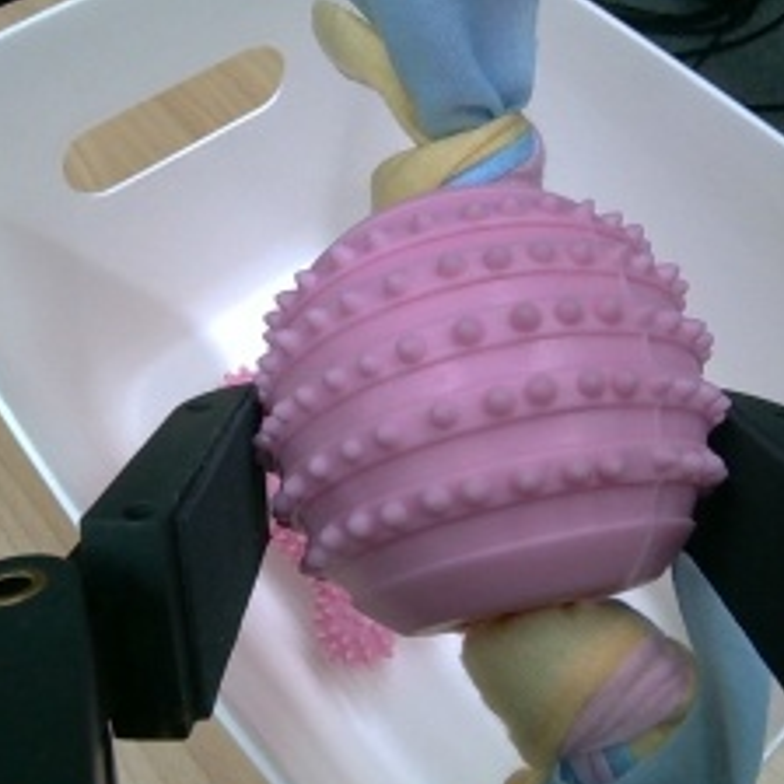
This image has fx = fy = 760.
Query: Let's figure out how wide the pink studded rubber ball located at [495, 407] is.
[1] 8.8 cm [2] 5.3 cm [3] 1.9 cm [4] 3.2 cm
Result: [2] 5.3 cm
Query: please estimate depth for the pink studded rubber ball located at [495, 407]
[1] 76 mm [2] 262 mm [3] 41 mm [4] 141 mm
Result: [1] 76 mm
